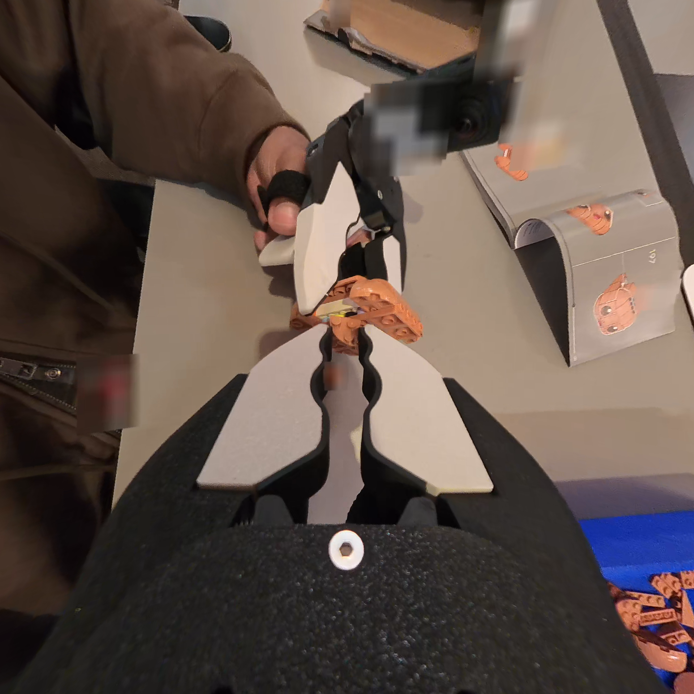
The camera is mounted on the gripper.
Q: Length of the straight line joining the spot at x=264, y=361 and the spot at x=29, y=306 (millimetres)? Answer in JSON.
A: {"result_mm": 206}
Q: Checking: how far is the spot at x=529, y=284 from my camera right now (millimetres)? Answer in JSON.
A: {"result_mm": 302}
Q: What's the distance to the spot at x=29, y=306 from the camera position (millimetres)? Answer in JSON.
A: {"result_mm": 193}
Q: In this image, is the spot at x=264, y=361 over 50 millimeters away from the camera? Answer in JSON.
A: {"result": true}
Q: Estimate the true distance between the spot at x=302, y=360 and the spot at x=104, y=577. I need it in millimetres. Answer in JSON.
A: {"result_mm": 68}
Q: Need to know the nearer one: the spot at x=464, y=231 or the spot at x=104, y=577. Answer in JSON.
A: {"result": "spot at x=104, y=577"}
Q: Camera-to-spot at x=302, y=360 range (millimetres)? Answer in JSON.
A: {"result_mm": 102}
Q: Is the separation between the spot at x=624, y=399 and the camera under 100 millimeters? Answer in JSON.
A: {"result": false}
